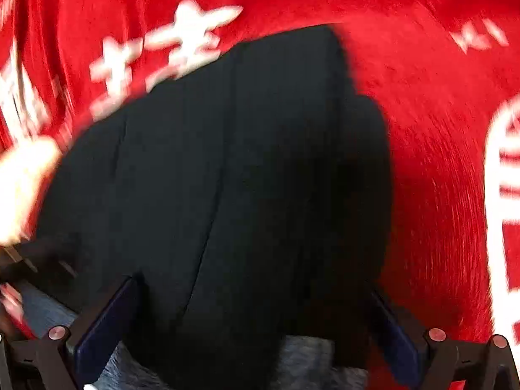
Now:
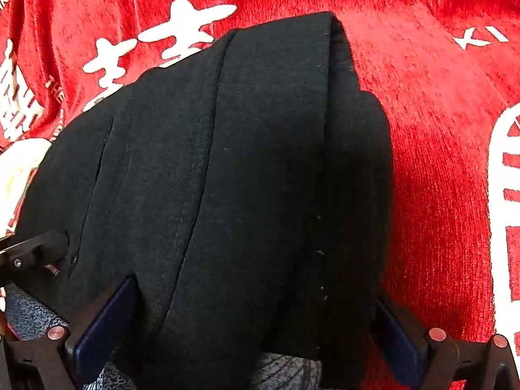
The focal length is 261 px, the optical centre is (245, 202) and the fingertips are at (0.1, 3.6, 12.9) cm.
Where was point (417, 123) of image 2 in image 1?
[416, 124]
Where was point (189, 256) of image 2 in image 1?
[206, 254]
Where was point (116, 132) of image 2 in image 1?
[130, 138]
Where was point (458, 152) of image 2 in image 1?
[456, 150]
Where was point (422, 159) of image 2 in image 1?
[421, 158]
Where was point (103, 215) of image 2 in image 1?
[116, 217]
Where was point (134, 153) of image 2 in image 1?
[148, 158]
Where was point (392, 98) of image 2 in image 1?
[393, 99]
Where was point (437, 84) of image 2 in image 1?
[436, 85]
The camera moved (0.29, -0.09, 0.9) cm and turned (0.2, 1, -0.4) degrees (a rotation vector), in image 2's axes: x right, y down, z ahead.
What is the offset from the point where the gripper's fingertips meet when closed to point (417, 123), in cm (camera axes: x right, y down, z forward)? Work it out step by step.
Same point in image 1: (416, 124)
Lens distortion: too large to triangulate
Depth ≈ 13.4 cm
Right of the camera ≈ 10.9 cm
Down from the camera ≈ -5.0 cm
Offset = (right, down, depth) - fingertips = (10.9, -5.0, 13.4) - (0.1, 3.6, 12.9) = (10.8, -8.6, 0.5) cm
Is that point where the fingertips would close? no
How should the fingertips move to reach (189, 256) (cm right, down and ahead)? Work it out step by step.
Same point in image 1: (206, 254)
Lens distortion: small
With the camera's turn undone = (206, 254) rotated by (-0.2, -1, 0.4) degrees = (201, 255)
Shift in x = 201 - 189 = 12 px
Pixels from centre = 201 - 245 = -44 px
Depth = (focal length × move right - pixels from centre × move ahead) / shift = (261 × 0.29 - (-44) × 0.9) / 12 = (75.69 - (-39.6)) / 12 = 115.29 / 12 = 9.6 cm
Right of the camera = (x - centre x) × depth / focal length = (189 - 245) × 9.6 / 261 = -2.1 cm
Down from the camera = (y - centre y) × depth / focal length = (256 - 202) × 9.6 / 261 = 2.0 cm
Offset = (right, down, depth) - fingertips = (-2.1, 2.0, 9.6) - (0.1, 3.6, 12.9) = (-2.2, -1.6, -3.3) cm
Is that point where the fingertips would close? no
